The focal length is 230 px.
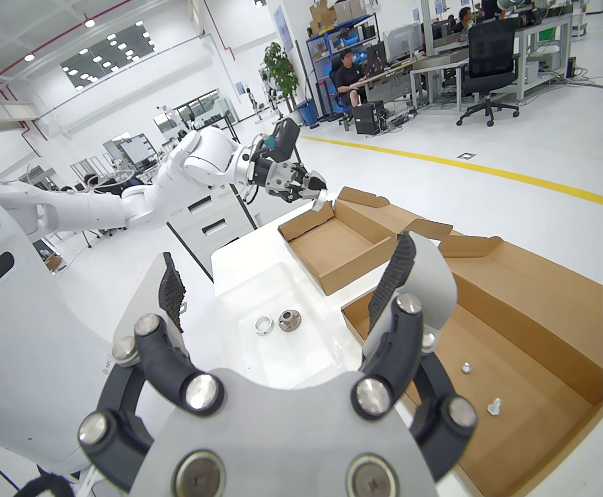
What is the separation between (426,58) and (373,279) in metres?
4.386

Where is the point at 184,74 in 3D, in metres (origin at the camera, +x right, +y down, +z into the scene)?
(-2.592, -4.136, 5.410)

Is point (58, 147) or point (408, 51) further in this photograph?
point (58, 147)

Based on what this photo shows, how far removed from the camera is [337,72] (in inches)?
154.22

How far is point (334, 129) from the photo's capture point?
15.184 feet

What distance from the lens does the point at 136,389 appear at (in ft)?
0.226

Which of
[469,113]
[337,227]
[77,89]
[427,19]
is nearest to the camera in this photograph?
[337,227]

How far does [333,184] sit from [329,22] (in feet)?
12.585

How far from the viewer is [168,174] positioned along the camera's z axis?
0.465 meters

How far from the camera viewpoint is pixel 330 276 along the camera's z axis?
539mm

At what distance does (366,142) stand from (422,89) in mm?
1762

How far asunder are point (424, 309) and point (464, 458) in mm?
363

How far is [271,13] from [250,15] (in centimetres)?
91.0

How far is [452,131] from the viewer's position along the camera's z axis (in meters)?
2.656

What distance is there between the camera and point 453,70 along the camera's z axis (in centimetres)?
332.1

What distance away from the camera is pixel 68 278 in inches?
141.09

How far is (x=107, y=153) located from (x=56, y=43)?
7.980 ft

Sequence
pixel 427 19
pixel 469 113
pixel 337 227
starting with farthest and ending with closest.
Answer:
pixel 427 19, pixel 469 113, pixel 337 227

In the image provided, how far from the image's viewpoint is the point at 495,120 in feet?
8.170

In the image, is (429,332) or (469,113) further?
(469,113)

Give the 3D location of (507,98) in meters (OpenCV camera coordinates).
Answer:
(2.901, -1.908, 2.694)

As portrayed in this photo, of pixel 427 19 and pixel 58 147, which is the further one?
pixel 58 147

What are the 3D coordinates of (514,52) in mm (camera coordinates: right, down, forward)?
(2599, -2190, 2238)
